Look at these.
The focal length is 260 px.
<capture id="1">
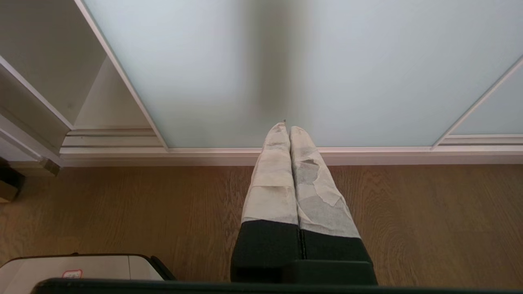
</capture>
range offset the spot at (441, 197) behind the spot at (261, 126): 12 cm
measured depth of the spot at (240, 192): 84 cm
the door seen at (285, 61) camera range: 54 cm
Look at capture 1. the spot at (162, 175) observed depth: 87 cm
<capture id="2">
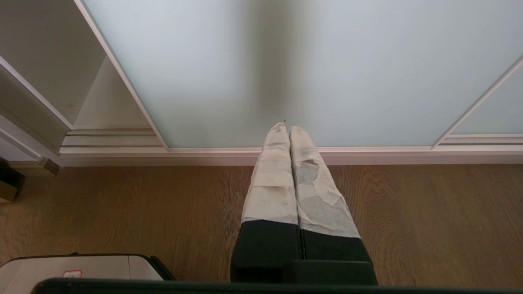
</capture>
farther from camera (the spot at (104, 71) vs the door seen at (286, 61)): the spot at (104, 71)
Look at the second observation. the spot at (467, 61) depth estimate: 55 cm
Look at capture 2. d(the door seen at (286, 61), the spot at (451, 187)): 73 cm
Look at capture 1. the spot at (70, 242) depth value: 76 cm
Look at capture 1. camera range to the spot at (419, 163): 90 cm
